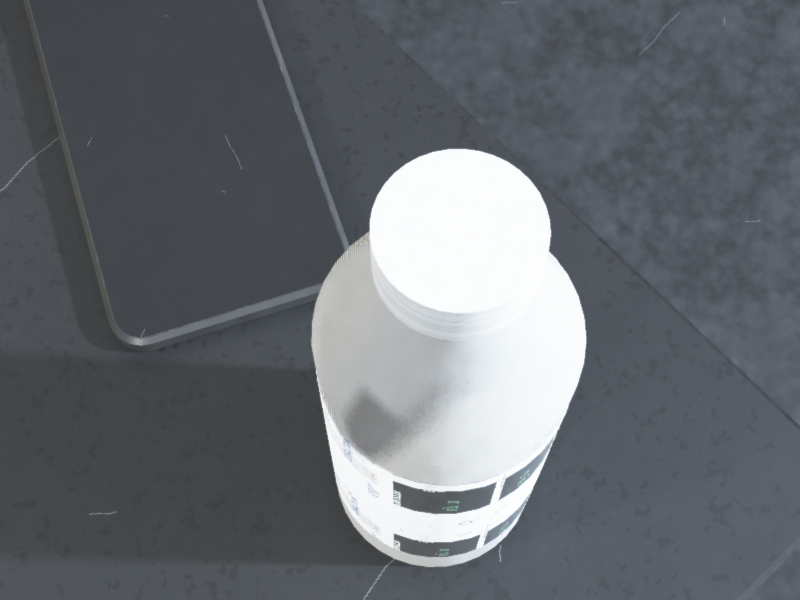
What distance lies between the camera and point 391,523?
0.299m

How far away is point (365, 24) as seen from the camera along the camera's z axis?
1.337ft

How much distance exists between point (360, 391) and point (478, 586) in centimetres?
12.4

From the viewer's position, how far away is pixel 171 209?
372 millimetres

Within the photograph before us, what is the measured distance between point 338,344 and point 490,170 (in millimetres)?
49

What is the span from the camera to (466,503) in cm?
26.9

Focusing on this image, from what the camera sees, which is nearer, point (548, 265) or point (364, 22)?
point (548, 265)

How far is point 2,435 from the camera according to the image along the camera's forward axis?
35.4 centimetres

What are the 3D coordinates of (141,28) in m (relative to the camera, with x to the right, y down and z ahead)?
(-0.084, -0.088, 0.397)

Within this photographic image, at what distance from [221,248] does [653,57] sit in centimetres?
85.3

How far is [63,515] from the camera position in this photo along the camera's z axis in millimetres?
345

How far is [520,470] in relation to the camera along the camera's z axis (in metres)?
0.260

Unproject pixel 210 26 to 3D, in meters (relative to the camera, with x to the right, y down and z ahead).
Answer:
(-0.061, -0.089, 0.397)

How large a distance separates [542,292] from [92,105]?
21.1 cm

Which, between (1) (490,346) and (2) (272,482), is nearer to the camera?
(1) (490,346)

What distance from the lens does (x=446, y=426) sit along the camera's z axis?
0.754 feet

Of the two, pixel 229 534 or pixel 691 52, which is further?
pixel 691 52

